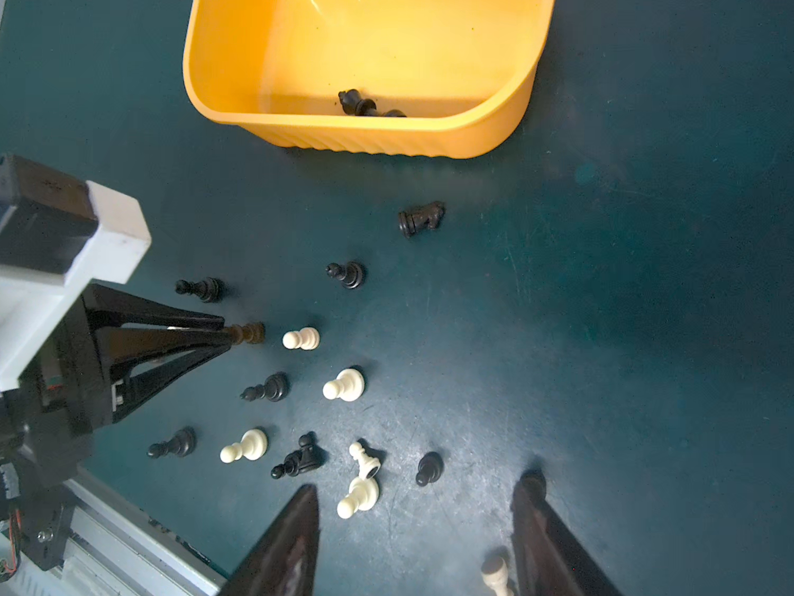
| end effector tip to the box at (385, 135) distance (mm) | 188 |
